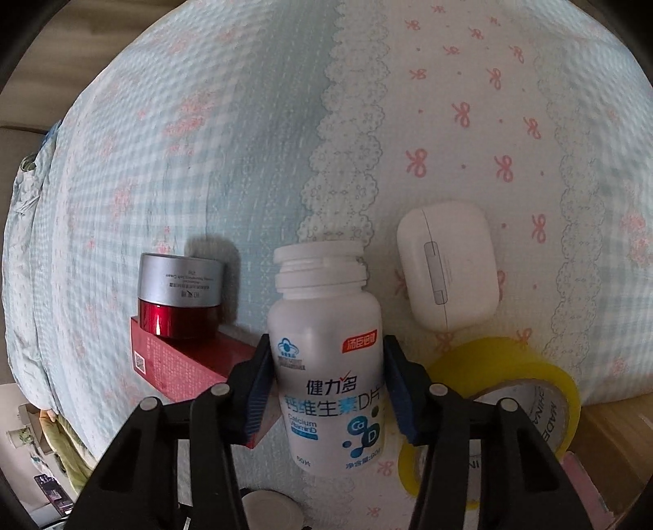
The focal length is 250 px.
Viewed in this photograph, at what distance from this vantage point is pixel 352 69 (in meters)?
0.108

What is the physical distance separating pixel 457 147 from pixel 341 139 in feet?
0.195

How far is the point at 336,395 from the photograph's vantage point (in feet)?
0.278

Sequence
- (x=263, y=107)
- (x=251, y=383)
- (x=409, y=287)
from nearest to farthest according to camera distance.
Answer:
(x=251, y=383), (x=409, y=287), (x=263, y=107)

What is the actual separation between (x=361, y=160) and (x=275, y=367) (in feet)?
0.340

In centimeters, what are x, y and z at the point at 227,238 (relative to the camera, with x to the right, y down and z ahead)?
(-5.7, -2.3, 13.6)

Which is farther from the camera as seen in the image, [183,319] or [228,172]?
[228,172]

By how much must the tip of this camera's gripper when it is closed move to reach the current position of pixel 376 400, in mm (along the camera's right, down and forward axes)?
(19, 13, -37)

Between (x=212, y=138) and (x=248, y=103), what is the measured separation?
0.109 ft

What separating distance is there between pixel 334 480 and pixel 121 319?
0.227 m

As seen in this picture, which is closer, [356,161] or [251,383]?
[251,383]

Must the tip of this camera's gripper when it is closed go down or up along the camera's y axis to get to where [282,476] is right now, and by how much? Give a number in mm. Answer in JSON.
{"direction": "down", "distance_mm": 110}

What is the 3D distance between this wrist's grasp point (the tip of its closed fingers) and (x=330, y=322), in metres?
0.050

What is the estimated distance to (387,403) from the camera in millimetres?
115

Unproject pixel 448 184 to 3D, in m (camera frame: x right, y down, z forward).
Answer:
(0.057, -0.045, 0.102)

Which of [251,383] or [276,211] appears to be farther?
[276,211]

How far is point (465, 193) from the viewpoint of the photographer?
0.100 m

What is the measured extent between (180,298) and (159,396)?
132mm

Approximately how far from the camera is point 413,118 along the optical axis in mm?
103

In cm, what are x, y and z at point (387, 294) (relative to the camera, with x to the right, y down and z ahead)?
(2.9, 0.7, 11.5)

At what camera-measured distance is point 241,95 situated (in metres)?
0.127

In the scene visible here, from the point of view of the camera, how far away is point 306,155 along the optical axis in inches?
4.70

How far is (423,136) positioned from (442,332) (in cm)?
9.4

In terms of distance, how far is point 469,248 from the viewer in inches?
3.65

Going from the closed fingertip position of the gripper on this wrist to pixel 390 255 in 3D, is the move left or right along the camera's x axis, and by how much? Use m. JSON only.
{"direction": "right", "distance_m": 0.029}

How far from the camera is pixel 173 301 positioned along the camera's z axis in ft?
0.351

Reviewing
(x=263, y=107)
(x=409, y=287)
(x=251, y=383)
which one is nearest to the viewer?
(x=251, y=383)
